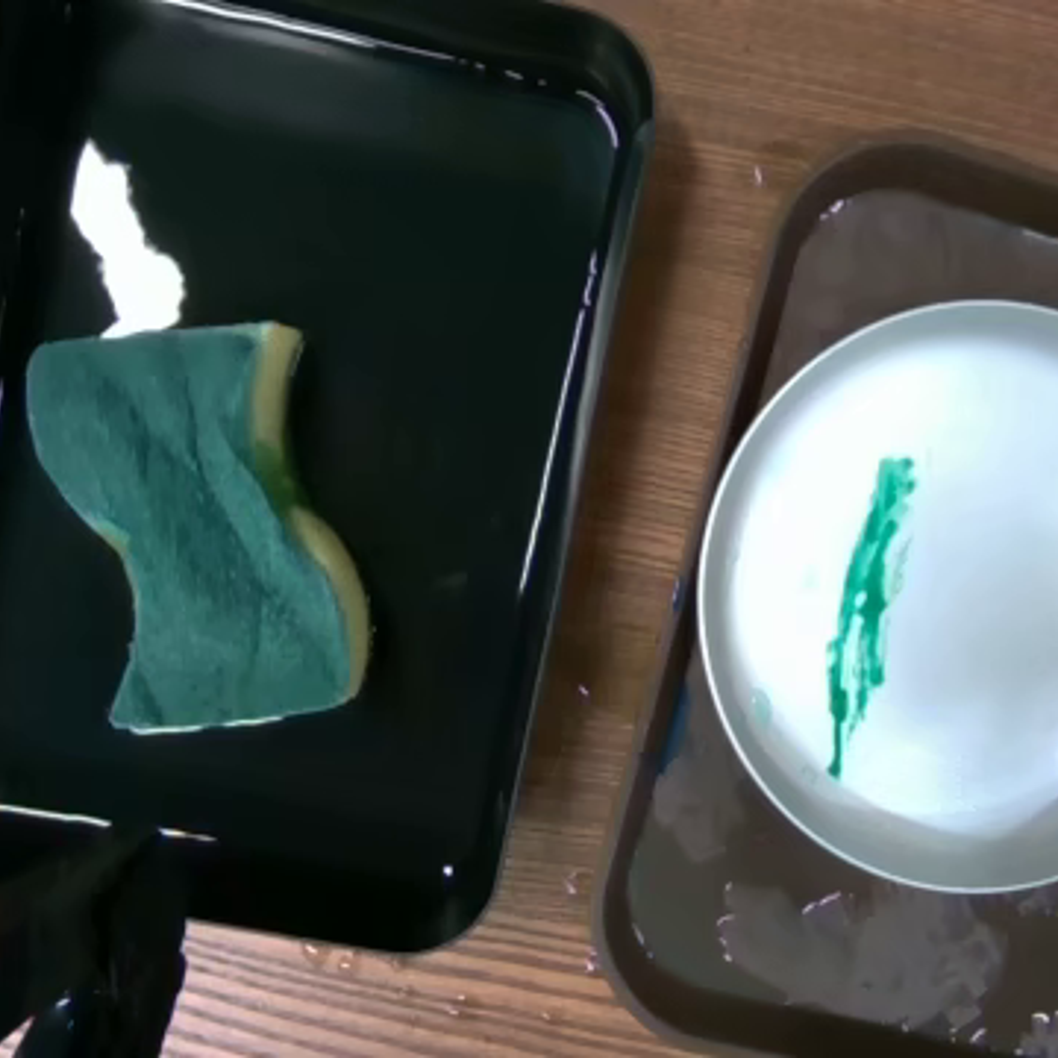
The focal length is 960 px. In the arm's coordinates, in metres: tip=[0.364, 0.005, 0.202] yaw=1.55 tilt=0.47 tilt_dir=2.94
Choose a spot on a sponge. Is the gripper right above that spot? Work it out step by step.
Sponge: at (163, 401)
Where the gripper would land: (593, 643)
Gap right in the image ≈ -0.119 m
Gap up in the image ≈ 0.071 m
Image right, in the arm's axes = (cos(yaw), sin(yaw)) = (cos(1.55), sin(1.55)) = (0.021, 1.000)
Image up, in the arm's axes = (-sin(yaw), cos(yaw)) = (-1.000, 0.021)
Move = gap right × image right + gap up × image up = -0.119 × (0.021, 1.000) + 0.071 × (-1.000, 0.021) = (-0.073, -0.118) m
New position = tip + move = (0.364, 0.005) + (-0.073, -0.118) = (0.291, -0.113) m
Length of the move = √((-0.073)² + (-0.118)²) = 0.139 m
Lined up (within 0.02 m)? 0.139 ≥ 0.02, so no
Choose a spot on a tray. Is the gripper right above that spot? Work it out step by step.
Tray: at (377, 151)
Where the gripper would land: (593, 643)
Gap right in the image ≈ -0.068 m
Gap up in the image ≈ 0.155 m
Image right, in the arm's axes = (cos(yaw), sin(yaw)) = (cos(1.55), sin(1.55)) = (0.021, 1.000)
Image up, in the arm's axes = (-sin(yaw), cos(yaw)) = (-1.000, 0.021)
Move = gap right × image right + gap up × image up = -0.068 × (0.021, 1.000) + 0.155 × (-1.000, 0.021) = (-0.156, -0.065) m
New position = tip + move = (0.364, 0.005) + (-0.156, -0.065) = (0.208, -0.060) m
Length of the move = √((-0.156)² + (-0.065)²) = 0.169 m
Lined up (within 0.02 m)? 0.169 ≥ 0.02, so no
